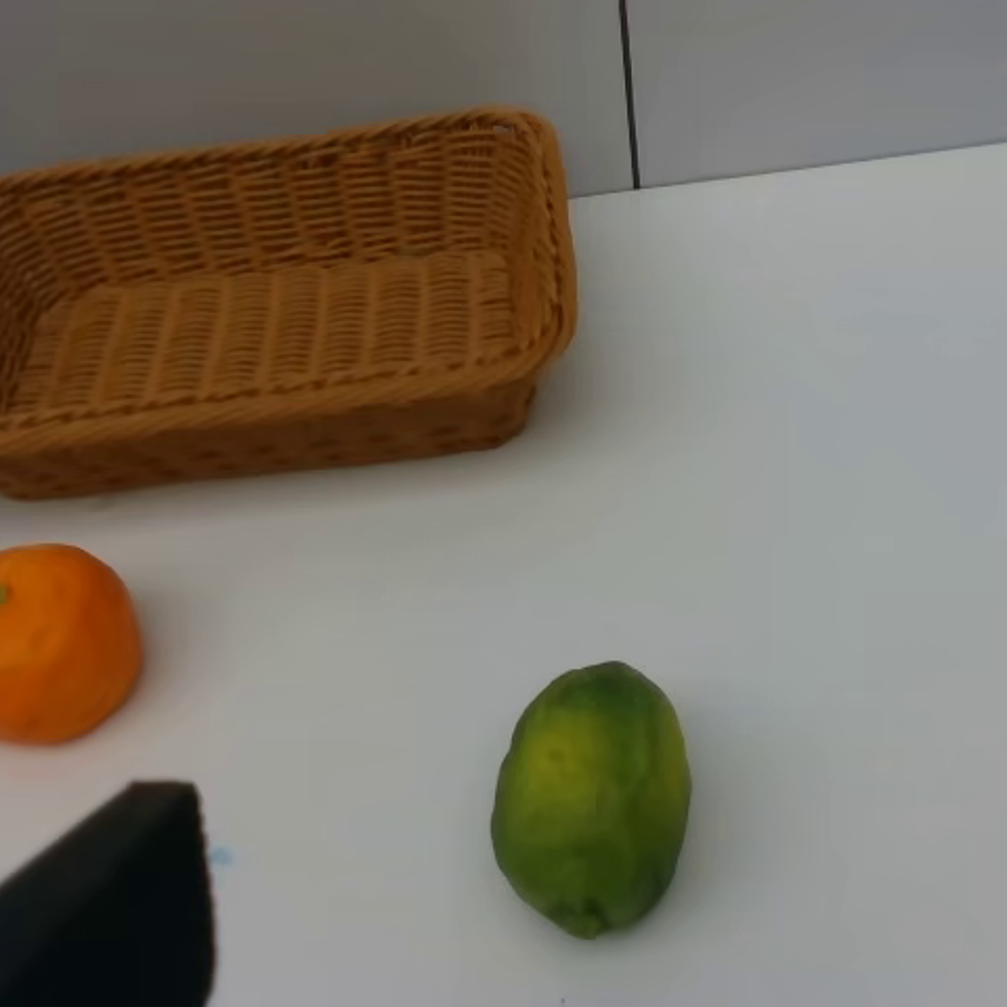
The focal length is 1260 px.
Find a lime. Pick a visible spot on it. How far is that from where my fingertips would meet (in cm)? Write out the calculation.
Where the fingertips would meet: pixel (642, 837), depth ≈ 12.0 cm
Lime: pixel (592, 798), depth ≈ 36.1 cm
Forward = object depth - fingertip depth = 36.1 - 12.0 = 24.1 cm
Right of the fingertips ≈ -0.5 cm
Down from the fingertips ≈ 5.1 cm
Straight-line distance = √(forward² + right² + down²) = √(24.1² + (-0.5)² + 5.1²) = 24.6 cm
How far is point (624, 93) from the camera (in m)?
0.626
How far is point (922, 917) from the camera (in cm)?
38.4
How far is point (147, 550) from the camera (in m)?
0.529
